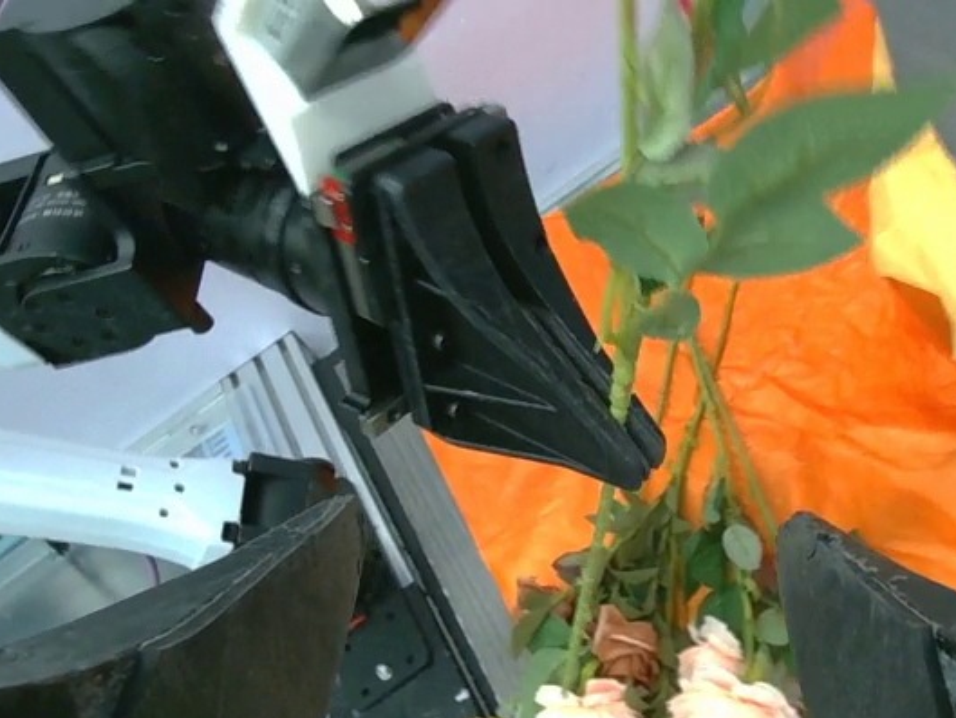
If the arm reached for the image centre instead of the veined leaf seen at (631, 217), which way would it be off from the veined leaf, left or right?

left

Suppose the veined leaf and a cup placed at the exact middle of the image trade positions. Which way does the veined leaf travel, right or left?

left

